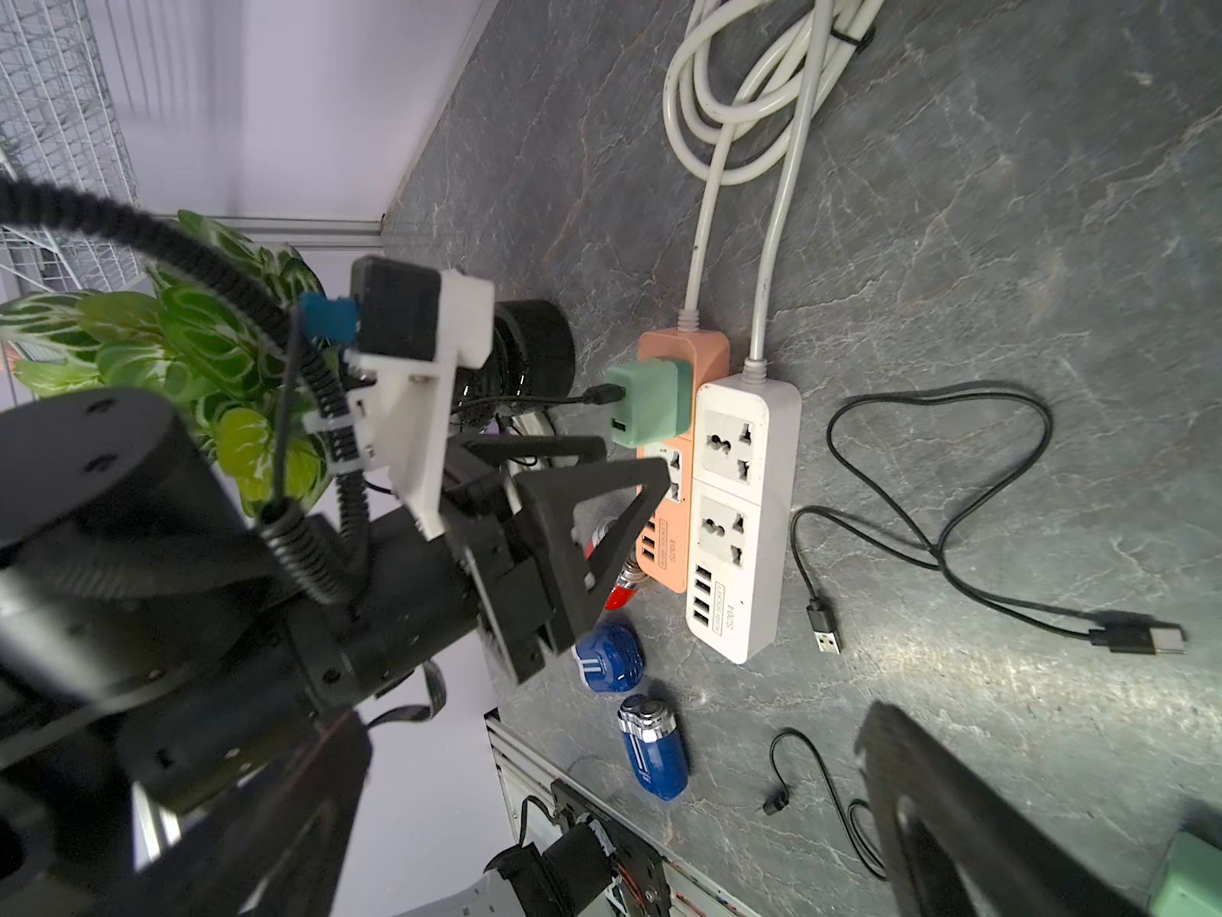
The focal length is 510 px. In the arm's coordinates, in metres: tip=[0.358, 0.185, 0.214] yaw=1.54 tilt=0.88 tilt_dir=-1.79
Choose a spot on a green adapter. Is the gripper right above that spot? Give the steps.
Green adapter: pixel (653, 412)
Where the gripper would land: (978, 470)
Offset right in the image ≈ -0.137 m
Offset up in the image ≈ 0.007 m
Image right, in the arm's axes = (cos(yaw), sin(yaw)) = (cos(1.54), sin(1.54)) = (0.031, 1.000)
Image up, in the arm's axes = (-sin(yaw), cos(yaw)) = (-1.000, 0.031)
Move = offset right × image right + offset up × image up = -0.137 × (0.031, 1.000) + 0.007 × (-1.000, 0.031) = (-0.011, -0.137) m
Target = tip + move = (0.358, 0.185) + (-0.011, -0.137) = (0.347, 0.048) m
Length of the move = √((-0.011)² + (-0.137)²) = 0.137 m
Lined up (within 0.02 m)? 0.137 ≥ 0.02, so no
